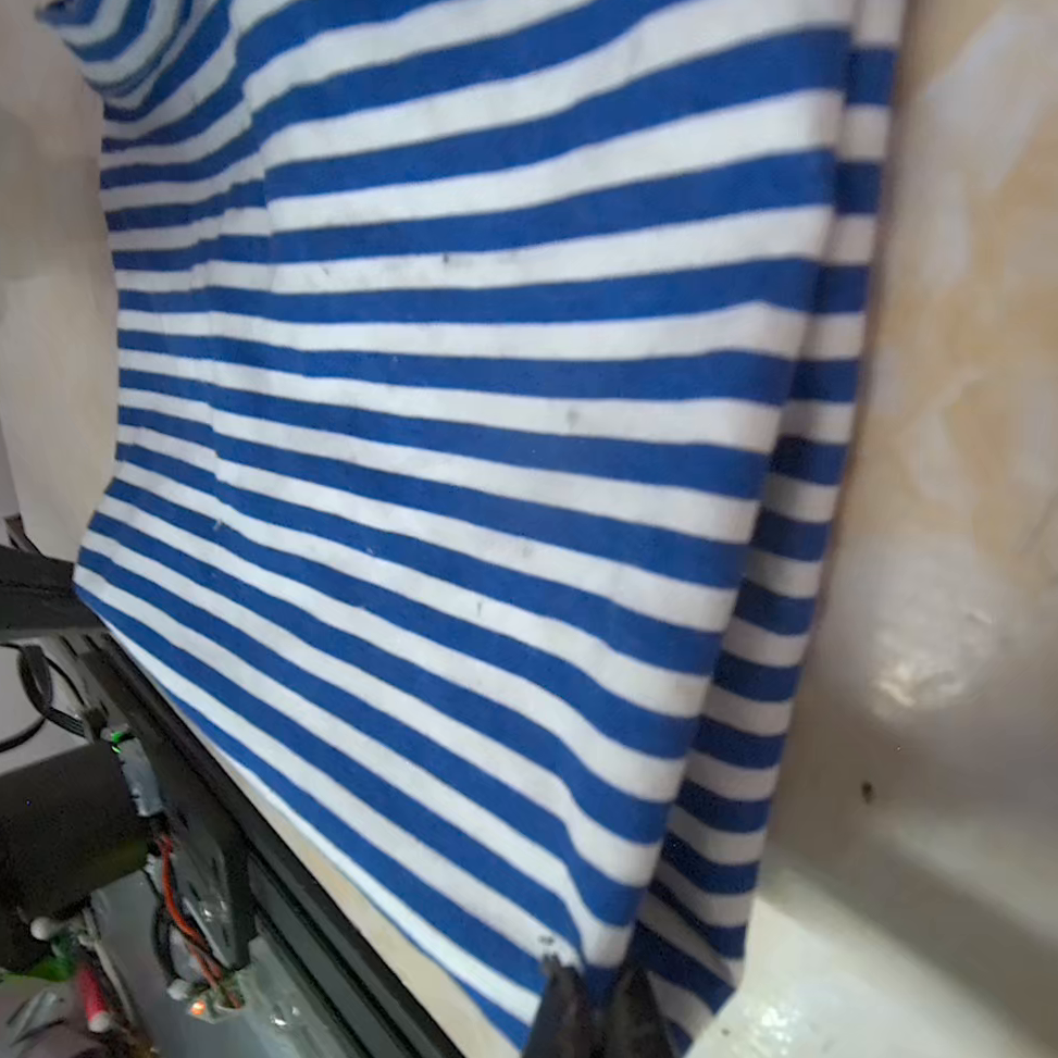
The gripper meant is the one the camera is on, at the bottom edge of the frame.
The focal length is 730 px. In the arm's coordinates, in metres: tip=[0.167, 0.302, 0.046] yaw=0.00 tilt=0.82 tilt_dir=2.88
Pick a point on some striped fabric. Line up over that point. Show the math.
Striped fabric: at (488, 203)
Going straight down, the gripper lands at: (683, 925)
Error right in the image ~ -0.034 m
Error up in the image ~ 0.095 m
Image right, in the arm's axes = (cos(yaw), sin(yaw)) = (cos(0.00), sin(0.00)) = (1.000, 0.000)
Image up, in the arm's axes = (-sin(yaw), cos(yaw)) = (0.000, 1.000)
Move = error right * image right + error up * image up = -0.034 * (1.000, 0.000) + 0.095 * (0.000, 1.000) = (-0.034, 0.095) m
New position = tip + move = (0.167, 0.302) + (-0.034, 0.095) = (0.133, 0.397) m
Distance to move = sqrt((-0.034)**2 + 0.095**2) = 0.101 m
Already lined up (within 0.02 m)? 0.101 >= 0.02, so no
